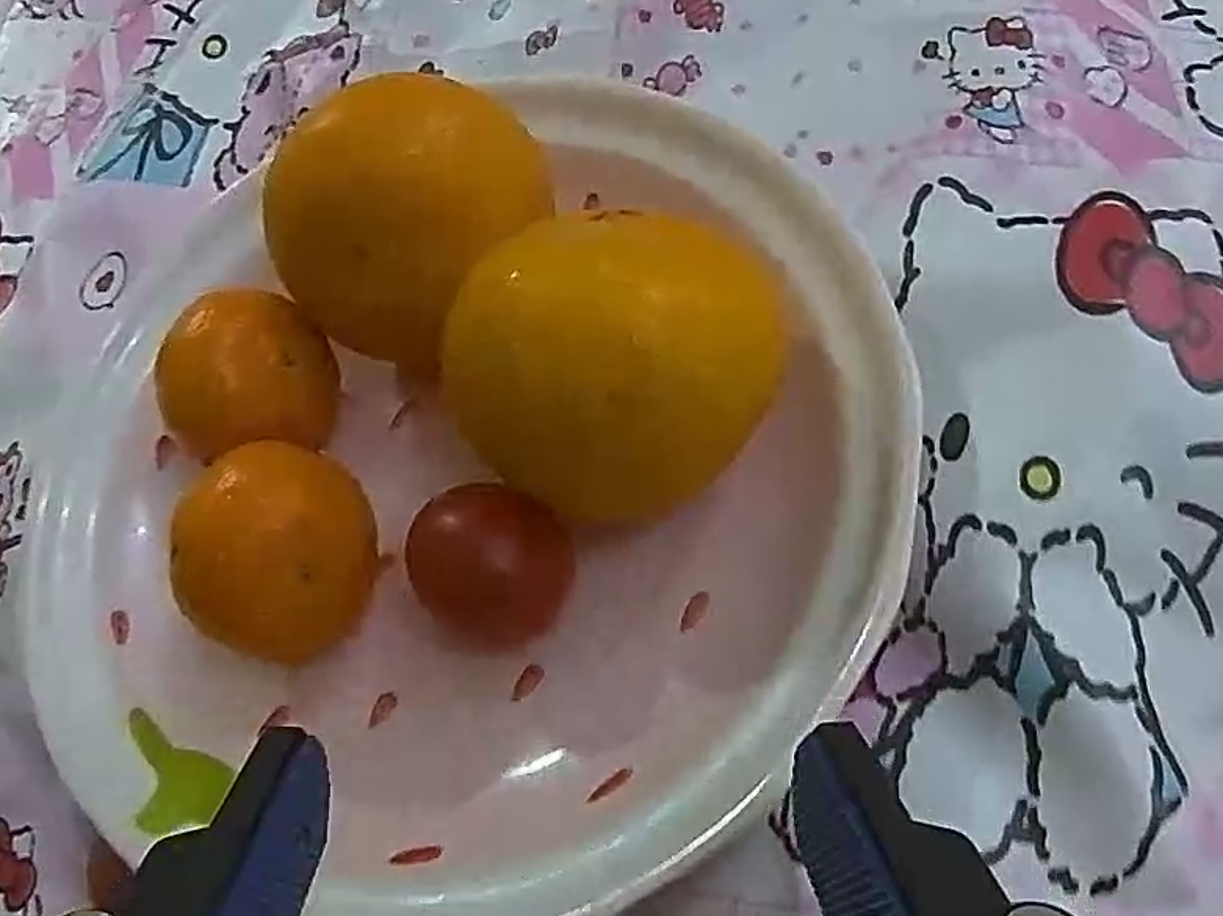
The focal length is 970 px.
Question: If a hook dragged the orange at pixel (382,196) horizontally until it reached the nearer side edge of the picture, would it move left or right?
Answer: left

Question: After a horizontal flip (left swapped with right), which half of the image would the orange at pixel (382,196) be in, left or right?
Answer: right

